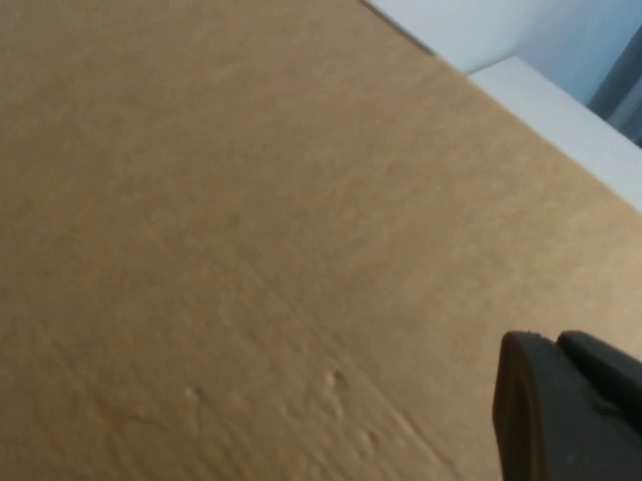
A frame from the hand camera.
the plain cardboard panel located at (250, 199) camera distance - 0.169 meters
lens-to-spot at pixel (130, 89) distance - 0.188 meters
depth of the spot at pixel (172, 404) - 0.129 meters
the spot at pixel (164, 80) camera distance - 0.193 meters
